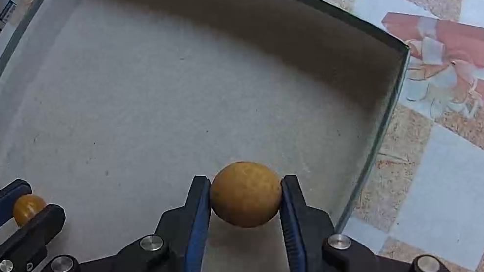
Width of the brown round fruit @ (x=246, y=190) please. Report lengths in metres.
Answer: 0.027
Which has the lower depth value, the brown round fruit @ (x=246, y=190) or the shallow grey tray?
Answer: brown round fruit
